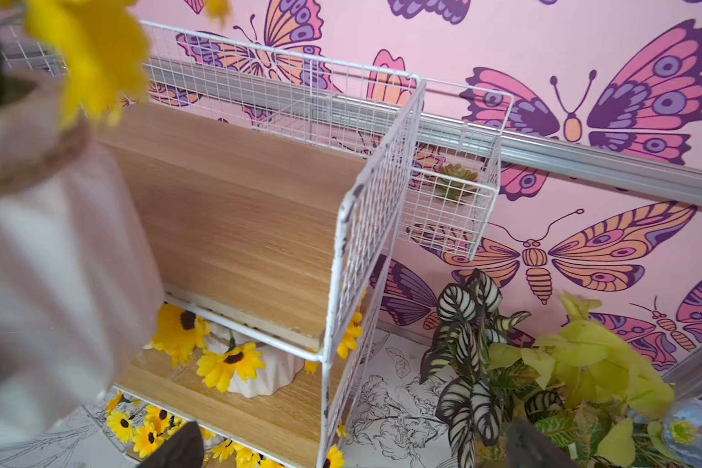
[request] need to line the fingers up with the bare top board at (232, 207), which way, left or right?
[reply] Left, judging by the image.
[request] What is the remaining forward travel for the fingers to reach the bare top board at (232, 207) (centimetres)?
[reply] Around 13.1 cm to go.
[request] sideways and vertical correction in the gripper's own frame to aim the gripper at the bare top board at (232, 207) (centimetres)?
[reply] It's 8.1 cm to the left and 2.9 cm up in the gripper's frame.
